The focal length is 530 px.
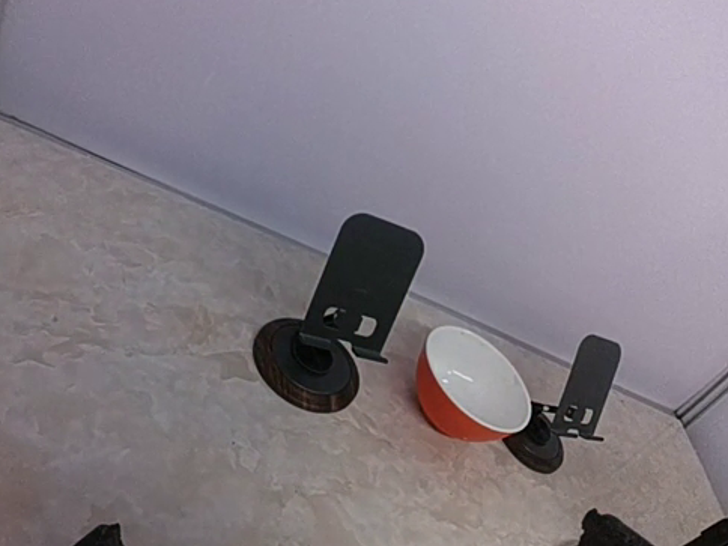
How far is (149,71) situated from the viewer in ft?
1.534

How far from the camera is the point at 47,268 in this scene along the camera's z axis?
342 mm

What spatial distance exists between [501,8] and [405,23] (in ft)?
0.306

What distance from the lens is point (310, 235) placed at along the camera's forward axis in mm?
592

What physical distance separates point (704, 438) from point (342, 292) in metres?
0.824

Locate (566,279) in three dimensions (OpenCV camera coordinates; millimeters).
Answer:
(258, 6, 647)

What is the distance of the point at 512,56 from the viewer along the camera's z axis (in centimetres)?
47.9

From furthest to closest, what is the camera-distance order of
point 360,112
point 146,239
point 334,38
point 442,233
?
point 442,233 → point 360,112 → point 334,38 → point 146,239

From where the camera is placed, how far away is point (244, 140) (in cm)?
52.2

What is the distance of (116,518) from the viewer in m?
0.247

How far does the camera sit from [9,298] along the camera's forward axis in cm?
30.6

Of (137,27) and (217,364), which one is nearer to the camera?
(217,364)

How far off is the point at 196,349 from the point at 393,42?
325mm

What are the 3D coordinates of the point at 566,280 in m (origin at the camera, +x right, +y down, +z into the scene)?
(0.259, 0.008, 0.649)

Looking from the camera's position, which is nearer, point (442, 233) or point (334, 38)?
point (334, 38)

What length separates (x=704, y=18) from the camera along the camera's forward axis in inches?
17.53

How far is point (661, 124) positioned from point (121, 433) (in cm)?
59.9

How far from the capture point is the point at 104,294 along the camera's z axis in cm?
35.8

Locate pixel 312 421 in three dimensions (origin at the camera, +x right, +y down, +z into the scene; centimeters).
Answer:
(-3.8, 10.8, 37.7)

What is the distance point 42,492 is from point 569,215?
57.7 centimetres

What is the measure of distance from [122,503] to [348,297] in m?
0.202

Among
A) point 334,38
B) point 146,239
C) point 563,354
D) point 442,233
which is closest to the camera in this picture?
point 146,239
